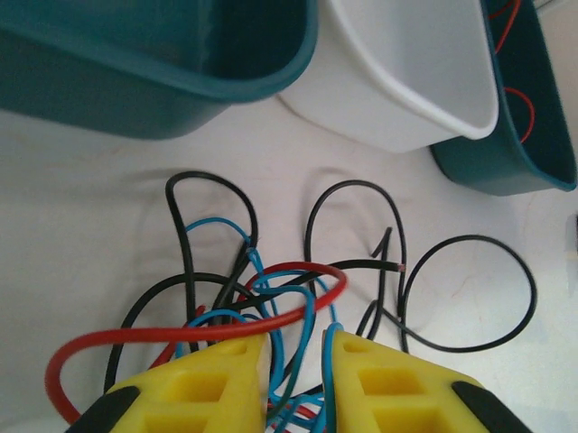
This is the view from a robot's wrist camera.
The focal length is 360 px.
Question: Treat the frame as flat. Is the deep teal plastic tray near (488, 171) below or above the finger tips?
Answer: above

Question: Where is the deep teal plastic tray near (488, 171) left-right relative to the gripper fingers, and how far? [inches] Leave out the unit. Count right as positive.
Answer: 5.9

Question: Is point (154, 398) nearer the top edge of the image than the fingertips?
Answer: no

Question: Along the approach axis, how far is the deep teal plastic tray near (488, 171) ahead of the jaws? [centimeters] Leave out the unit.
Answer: 19.3

